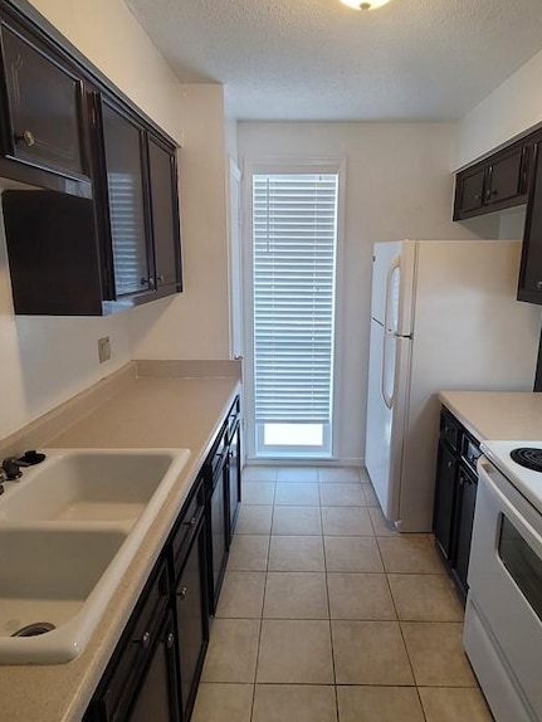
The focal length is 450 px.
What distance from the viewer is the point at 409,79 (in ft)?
7.49

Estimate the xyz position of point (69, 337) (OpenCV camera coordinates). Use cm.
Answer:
(-85, -10, 196)

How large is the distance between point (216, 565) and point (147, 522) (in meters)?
1.04

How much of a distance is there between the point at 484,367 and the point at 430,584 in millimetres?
1163

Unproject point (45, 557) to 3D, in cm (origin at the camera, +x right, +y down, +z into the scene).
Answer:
(-59, 52, 123)

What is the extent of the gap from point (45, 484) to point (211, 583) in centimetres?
87

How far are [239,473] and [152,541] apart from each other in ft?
5.54

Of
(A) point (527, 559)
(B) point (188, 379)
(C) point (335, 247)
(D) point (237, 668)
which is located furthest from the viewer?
(C) point (335, 247)

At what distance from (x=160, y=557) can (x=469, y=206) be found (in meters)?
2.68

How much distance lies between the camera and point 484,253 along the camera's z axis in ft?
7.52

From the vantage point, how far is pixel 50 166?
121cm

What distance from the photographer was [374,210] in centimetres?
315

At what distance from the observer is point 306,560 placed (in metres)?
2.51

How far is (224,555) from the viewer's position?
7.63 ft

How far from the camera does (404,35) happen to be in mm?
1845

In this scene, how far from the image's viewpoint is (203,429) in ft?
6.29

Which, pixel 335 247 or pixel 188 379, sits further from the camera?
pixel 335 247

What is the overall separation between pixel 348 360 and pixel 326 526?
3.99 ft

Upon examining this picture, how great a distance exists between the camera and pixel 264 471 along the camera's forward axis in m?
3.53

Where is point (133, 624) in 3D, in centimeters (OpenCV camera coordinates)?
(-30, 58, 103)

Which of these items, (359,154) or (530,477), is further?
(359,154)

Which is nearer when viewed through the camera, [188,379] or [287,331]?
[188,379]

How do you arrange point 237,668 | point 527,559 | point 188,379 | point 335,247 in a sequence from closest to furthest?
point 527,559, point 237,668, point 188,379, point 335,247
